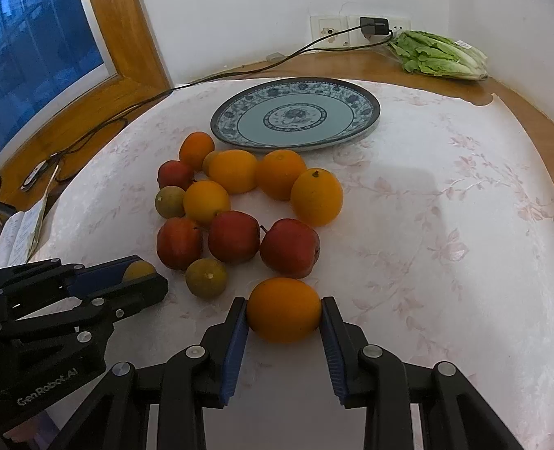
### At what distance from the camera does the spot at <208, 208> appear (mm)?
About 153 millimetres

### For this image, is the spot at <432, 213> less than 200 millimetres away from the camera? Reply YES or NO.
YES

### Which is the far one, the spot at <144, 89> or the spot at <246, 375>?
The spot at <144, 89>

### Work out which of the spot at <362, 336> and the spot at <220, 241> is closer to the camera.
The spot at <362, 336>

